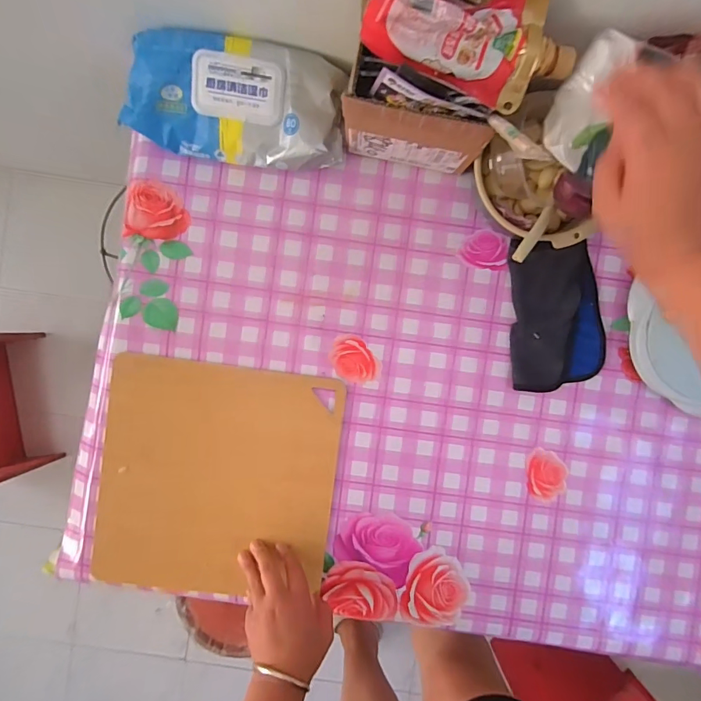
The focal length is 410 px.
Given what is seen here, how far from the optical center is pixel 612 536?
0.548m

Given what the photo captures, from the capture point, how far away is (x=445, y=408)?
0.532 metres

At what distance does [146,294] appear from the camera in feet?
1.707

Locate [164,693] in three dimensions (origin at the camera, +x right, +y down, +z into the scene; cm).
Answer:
(-51.6, 95.5, 114.7)

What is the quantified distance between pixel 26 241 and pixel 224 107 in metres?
1.014

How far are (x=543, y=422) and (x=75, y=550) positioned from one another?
2.061 ft

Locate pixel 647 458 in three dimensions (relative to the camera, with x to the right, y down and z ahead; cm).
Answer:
(38.9, 14.1, 54.0)

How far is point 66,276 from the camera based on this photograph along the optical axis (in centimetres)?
122.9

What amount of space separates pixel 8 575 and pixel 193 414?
3.293 feet

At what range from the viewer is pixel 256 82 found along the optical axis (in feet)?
1.485

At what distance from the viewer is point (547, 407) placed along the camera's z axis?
533mm

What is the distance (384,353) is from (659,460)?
38.7 centimetres

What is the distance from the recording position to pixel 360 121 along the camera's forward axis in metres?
0.418

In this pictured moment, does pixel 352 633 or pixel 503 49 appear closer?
pixel 503 49

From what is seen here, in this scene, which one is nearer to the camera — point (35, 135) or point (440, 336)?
point (440, 336)

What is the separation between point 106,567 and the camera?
52.6 cm

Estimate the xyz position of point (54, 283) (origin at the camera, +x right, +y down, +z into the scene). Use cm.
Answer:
(-85.7, -19.3, 119.3)

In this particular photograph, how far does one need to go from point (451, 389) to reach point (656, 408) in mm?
265

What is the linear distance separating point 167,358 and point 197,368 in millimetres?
40

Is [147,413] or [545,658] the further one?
[545,658]

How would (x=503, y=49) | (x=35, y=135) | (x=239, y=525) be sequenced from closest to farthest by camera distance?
(x=503, y=49) → (x=239, y=525) → (x=35, y=135)

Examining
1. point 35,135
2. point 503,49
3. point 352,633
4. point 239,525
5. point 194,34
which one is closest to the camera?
point 503,49

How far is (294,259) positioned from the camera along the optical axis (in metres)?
0.518
